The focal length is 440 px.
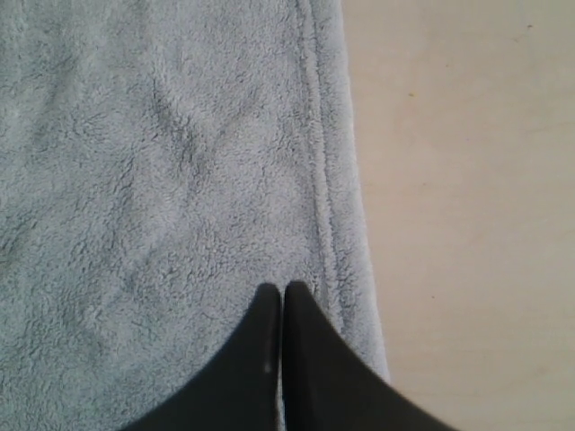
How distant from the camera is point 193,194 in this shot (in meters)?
0.206

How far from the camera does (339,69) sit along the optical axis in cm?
22.8

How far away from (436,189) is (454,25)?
3.74 inches

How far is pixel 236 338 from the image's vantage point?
0.087m

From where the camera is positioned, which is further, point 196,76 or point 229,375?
point 196,76

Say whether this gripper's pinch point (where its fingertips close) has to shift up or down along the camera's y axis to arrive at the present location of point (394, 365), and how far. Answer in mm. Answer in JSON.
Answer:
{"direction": "down", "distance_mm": 43}

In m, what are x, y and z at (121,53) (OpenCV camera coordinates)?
(-0.080, -0.070, 0.217)

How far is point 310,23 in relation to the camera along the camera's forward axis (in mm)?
233

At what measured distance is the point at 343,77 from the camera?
0.746ft

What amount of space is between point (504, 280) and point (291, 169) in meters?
0.114

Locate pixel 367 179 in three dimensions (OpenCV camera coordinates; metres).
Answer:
(0.039, -0.008, 0.215)

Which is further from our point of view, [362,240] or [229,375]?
[362,240]

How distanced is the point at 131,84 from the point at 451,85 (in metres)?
0.163

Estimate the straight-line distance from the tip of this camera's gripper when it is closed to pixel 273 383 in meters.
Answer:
0.048

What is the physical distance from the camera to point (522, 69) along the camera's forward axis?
241 millimetres

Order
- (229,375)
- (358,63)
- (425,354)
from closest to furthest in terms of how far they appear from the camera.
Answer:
(229,375)
(425,354)
(358,63)

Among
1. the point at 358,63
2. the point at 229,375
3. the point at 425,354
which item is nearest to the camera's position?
the point at 229,375

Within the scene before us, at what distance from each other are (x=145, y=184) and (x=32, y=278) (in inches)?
2.41

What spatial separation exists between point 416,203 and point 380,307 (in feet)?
0.175

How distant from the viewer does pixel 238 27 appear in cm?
22.8

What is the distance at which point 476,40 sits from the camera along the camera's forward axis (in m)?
0.243

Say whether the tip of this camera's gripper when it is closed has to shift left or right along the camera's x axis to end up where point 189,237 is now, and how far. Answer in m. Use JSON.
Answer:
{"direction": "left", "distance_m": 0.044}

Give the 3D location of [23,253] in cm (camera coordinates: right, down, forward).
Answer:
(-11.3, 2.5, 19.3)

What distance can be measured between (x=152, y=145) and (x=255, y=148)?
4.9cm

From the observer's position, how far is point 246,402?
0.065 meters

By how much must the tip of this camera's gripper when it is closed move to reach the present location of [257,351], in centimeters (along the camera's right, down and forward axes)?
(-0.5, -0.3, -3.8)
